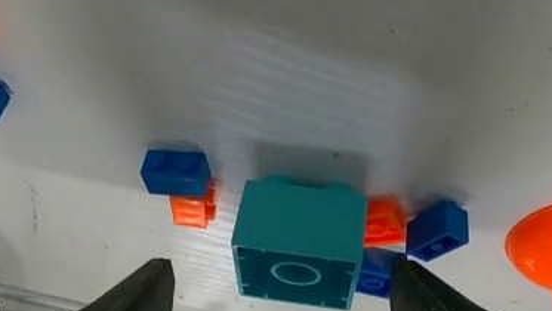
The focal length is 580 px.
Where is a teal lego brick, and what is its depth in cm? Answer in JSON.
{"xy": [298, 243], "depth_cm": 13.8}
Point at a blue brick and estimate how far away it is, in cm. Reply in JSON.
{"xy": [438, 228], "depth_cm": 14.9}
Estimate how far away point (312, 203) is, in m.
0.144
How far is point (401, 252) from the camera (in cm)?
17.8
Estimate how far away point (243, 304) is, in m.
0.231
